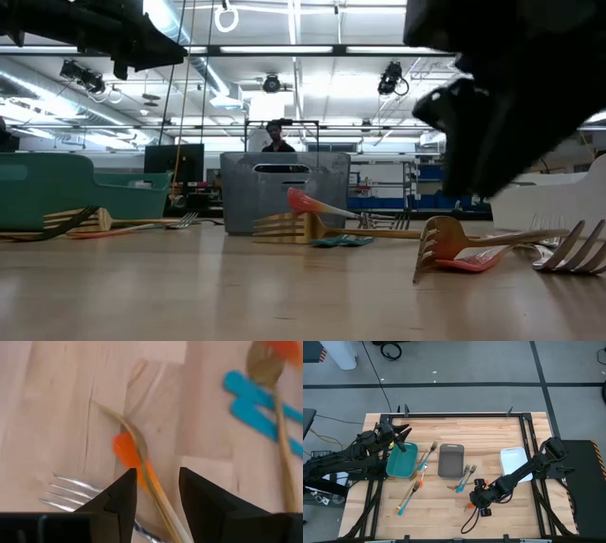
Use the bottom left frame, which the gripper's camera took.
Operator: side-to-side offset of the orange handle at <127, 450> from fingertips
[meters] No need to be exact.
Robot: 0.02 meters to the left.
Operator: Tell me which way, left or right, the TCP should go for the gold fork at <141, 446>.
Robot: Left.
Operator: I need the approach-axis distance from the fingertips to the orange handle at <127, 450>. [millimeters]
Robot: 38 millimeters.
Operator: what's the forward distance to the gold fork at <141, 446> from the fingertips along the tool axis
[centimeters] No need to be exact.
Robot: 4 centimeters.
